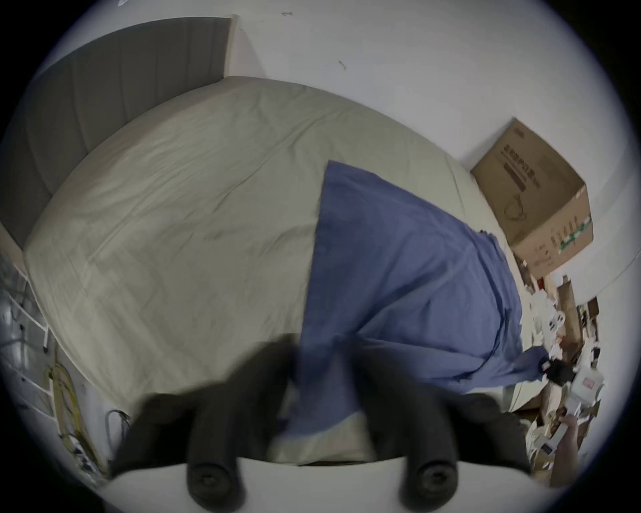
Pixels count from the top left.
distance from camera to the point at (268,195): 25.5 cm.
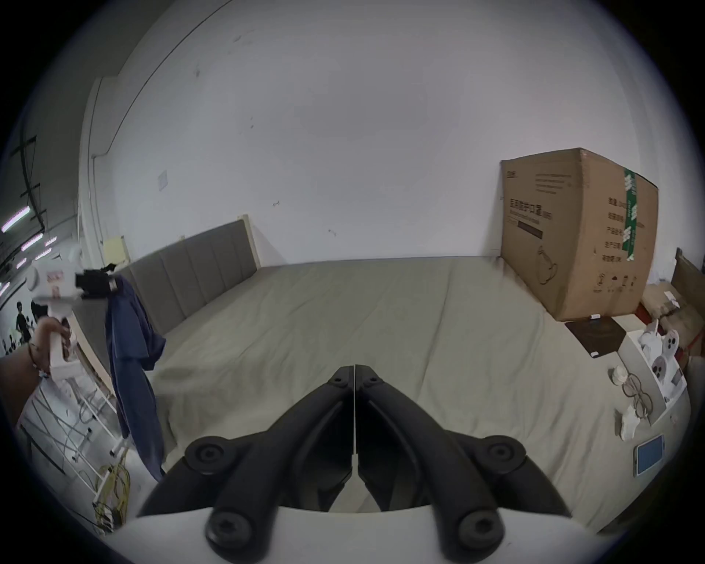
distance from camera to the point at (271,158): 104.3 cm.
